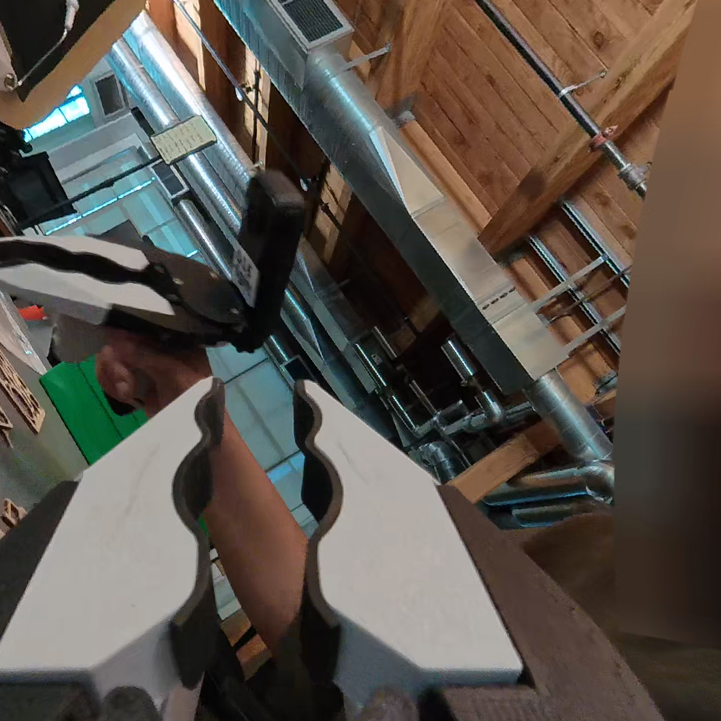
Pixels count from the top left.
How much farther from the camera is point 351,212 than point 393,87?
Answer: approx. 1.19 metres
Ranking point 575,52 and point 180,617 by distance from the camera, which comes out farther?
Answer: point 575,52
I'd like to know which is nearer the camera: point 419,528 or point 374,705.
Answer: point 374,705
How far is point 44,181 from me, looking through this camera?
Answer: approx. 2.79 metres
